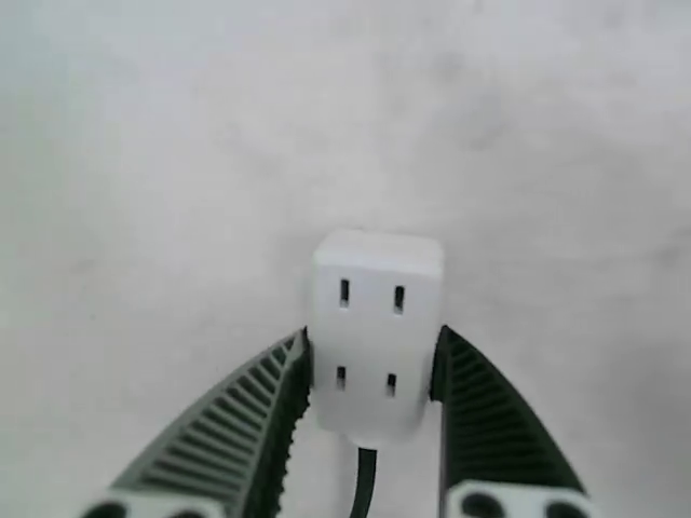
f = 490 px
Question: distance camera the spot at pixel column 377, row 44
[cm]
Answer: About 9.3 cm from the camera.

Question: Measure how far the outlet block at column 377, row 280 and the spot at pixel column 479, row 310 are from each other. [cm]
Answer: Roughly 2.9 cm.

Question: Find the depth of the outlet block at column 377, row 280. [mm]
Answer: Approximately 105 mm.

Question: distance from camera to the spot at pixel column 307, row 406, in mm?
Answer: I'd say 119 mm.

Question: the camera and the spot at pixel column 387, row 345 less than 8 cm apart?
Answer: no

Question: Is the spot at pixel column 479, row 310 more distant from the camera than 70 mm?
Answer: yes

